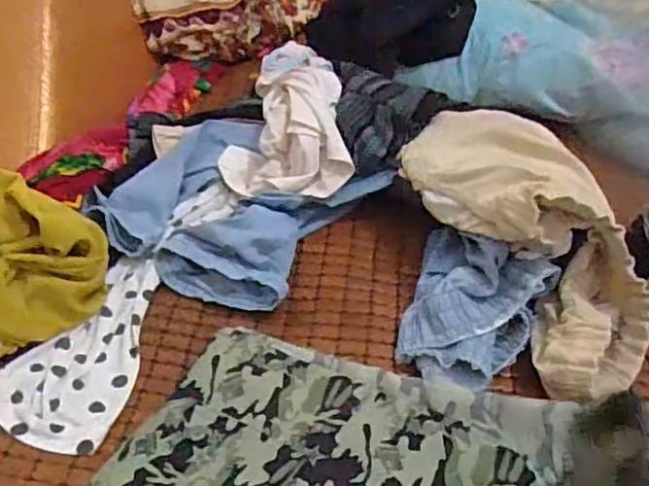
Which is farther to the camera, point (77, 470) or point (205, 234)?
point (205, 234)

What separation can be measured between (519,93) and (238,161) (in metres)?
0.465

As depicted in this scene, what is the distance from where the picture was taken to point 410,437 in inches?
20.45

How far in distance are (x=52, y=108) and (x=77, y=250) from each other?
0.793ft

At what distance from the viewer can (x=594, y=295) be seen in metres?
0.656

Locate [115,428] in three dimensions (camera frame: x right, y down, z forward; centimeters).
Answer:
(-17.6, 15.5, 54.9)

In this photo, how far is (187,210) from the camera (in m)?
0.738

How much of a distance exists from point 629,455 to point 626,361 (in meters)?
0.264

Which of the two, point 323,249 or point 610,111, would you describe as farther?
point 610,111

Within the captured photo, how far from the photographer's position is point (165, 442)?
20.41 inches

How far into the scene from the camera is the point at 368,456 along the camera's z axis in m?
0.502

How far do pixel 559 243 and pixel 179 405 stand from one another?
0.376 metres

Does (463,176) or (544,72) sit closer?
(463,176)

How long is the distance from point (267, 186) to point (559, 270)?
0.323 meters

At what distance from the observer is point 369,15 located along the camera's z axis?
103.0 cm

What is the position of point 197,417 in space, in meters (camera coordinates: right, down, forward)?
(-0.104, 0.144, 0.539)

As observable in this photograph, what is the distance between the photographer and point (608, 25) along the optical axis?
1044mm

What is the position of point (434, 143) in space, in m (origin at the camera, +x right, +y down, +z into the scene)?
(0.118, -0.107, 0.701)

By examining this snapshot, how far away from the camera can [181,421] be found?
53.4cm

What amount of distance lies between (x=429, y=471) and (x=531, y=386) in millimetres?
163

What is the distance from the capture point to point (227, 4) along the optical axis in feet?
3.437

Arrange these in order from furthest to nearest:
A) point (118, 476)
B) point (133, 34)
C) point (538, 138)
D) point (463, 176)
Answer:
1. point (133, 34)
2. point (538, 138)
3. point (463, 176)
4. point (118, 476)

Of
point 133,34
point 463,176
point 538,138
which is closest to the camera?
point 463,176
